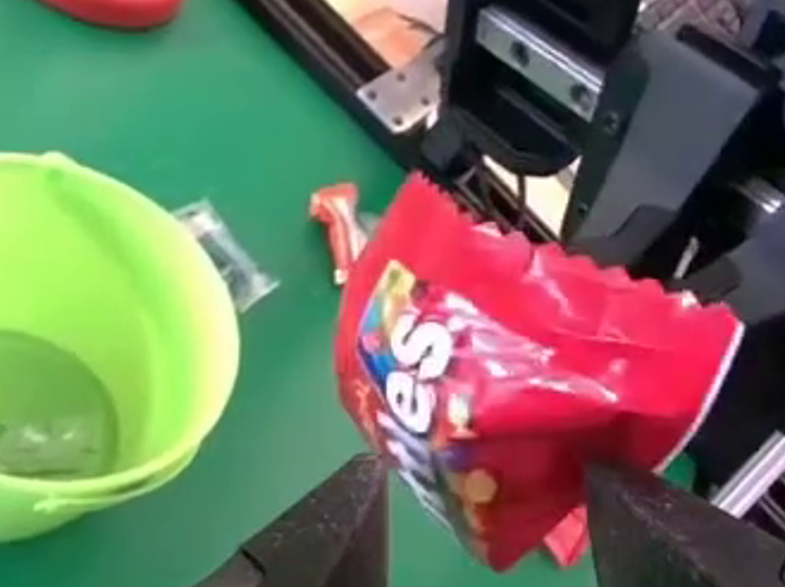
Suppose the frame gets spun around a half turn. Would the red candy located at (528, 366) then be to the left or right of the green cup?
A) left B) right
A
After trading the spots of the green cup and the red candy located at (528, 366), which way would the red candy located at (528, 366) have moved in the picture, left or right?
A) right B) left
B
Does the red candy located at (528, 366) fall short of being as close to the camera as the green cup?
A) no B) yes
A
